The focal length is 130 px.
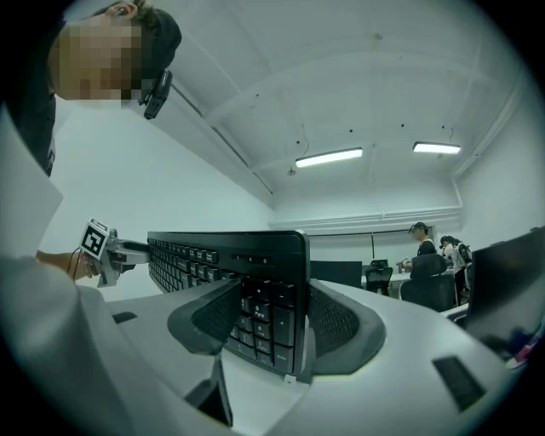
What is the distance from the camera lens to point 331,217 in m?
2.729

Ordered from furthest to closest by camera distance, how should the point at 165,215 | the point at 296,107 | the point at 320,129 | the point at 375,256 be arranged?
the point at 375,256
the point at 320,129
the point at 296,107
the point at 165,215

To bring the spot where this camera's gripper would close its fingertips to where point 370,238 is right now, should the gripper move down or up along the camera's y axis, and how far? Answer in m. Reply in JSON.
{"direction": "down", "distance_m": 0.469}

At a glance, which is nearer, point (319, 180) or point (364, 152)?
point (364, 152)

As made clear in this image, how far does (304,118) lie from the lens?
191.1 cm

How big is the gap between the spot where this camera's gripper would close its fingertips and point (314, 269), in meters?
0.451

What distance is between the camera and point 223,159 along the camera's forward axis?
239.6cm

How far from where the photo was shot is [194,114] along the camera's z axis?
1643 millimetres

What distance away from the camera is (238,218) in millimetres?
2340

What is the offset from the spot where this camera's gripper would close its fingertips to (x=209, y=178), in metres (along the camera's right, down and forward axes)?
(-1.012, -0.654, 1.710)

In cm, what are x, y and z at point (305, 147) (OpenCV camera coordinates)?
(64.5, -146.9, 248.2)

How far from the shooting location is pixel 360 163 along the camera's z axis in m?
2.521

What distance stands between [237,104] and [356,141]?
2.284m

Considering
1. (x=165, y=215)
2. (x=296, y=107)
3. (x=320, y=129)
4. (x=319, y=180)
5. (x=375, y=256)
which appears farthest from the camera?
(x=319, y=180)

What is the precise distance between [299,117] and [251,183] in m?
1.827

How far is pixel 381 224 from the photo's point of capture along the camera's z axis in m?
2.402

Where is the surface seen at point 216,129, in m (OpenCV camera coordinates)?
(-1.126, -1.695, 2.082)

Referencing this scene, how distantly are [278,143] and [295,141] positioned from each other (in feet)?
1.173

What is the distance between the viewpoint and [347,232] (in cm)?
301.1

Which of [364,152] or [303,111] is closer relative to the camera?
[303,111]

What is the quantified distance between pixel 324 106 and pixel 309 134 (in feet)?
2.078

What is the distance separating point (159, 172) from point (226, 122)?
1.627 metres

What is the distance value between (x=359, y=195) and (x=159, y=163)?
3.794m

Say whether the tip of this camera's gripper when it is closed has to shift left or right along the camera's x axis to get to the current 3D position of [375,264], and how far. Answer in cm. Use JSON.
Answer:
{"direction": "right", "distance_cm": 173.5}

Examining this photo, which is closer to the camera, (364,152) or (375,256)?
(364,152)

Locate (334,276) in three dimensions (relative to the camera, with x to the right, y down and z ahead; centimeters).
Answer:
(23.5, 23.4, 45.4)

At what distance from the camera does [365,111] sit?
4.913 ft
